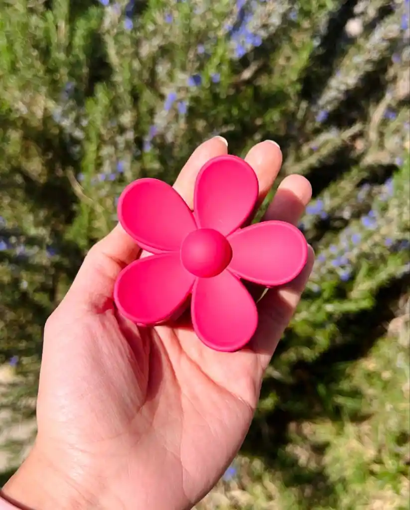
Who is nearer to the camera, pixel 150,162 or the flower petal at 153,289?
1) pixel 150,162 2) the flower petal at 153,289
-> 2) the flower petal at 153,289
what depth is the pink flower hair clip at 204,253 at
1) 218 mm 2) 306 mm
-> 2) 306 mm
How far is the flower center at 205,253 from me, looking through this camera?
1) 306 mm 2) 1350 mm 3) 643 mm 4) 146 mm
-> 1) 306 mm
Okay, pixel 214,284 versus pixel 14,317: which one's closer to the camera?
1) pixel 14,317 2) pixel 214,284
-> 2) pixel 214,284
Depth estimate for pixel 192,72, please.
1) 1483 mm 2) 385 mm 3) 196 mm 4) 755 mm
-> 2) 385 mm
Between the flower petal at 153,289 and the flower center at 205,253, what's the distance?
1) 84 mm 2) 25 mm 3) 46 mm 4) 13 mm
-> 2) 25 mm
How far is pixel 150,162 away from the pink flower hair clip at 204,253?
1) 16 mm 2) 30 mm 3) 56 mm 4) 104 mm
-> 4) 104 mm
